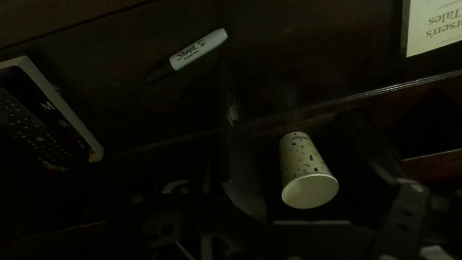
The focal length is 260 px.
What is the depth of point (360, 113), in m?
0.443
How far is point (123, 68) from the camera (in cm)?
39.2
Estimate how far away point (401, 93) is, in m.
0.437
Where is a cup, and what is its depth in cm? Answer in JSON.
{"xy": [310, 184], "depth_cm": 39.6}
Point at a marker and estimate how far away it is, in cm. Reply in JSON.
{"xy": [214, 39], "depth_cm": 35.3}
